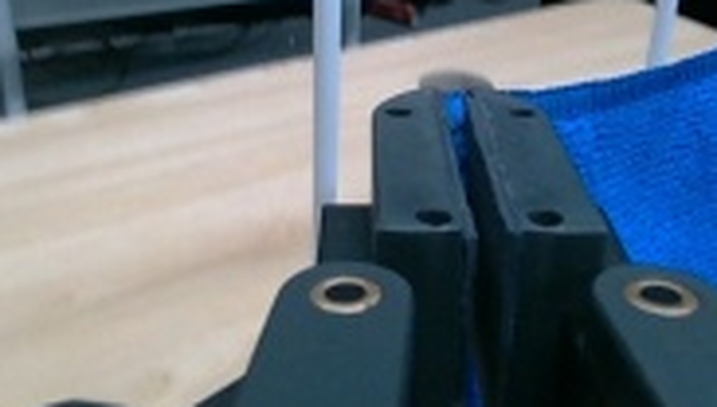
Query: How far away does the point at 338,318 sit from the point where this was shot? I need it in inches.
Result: 2.7 inches from the camera.
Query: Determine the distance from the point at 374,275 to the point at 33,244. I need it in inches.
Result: 13.9 inches or so.
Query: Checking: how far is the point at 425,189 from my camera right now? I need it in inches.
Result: About 3.3 inches from the camera.
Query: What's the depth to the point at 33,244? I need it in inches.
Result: I'd estimate 15.5 inches.
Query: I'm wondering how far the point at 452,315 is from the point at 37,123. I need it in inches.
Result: I get 17.9 inches.
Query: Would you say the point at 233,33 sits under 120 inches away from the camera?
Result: yes
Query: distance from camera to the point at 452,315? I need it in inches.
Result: That's 3.2 inches.
